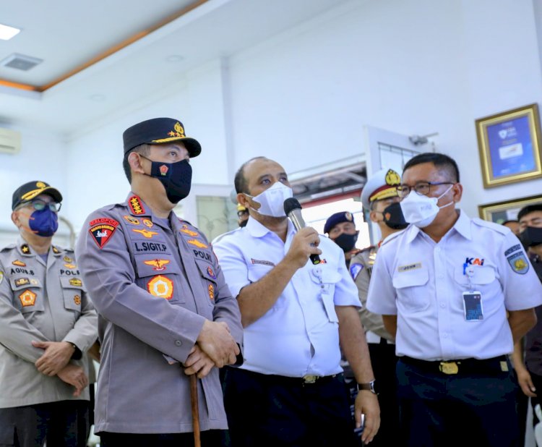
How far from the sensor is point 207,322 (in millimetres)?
1654

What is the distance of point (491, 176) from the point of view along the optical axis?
15.4 ft

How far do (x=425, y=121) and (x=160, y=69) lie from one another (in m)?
3.26

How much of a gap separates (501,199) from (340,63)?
204cm

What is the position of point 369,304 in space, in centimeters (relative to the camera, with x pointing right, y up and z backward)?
(40, -33, -261)

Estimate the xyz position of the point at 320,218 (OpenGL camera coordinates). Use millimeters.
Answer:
(491, 47, -6402)

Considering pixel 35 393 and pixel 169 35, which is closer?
pixel 35 393

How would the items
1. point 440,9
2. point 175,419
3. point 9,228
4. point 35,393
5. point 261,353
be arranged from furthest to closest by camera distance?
1. point 9,228
2. point 440,9
3. point 35,393
4. point 261,353
5. point 175,419

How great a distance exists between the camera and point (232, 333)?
179 cm

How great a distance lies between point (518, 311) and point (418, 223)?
0.49 m

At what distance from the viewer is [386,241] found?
2715 millimetres

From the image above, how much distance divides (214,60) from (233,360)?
18.5 ft

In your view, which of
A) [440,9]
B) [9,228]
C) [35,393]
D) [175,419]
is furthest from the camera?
[9,228]

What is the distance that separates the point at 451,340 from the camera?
227 centimetres

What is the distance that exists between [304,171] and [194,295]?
14.4 ft

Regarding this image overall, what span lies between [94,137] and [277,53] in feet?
10.8

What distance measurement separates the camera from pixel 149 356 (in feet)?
5.37

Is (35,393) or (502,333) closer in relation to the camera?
(502,333)

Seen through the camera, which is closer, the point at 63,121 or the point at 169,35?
the point at 169,35

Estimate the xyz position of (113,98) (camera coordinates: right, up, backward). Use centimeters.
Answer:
(-192, 152, -787)

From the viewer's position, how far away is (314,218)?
6453 millimetres

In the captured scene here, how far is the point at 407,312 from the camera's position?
2.43 m

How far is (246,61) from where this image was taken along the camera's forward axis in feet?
22.1
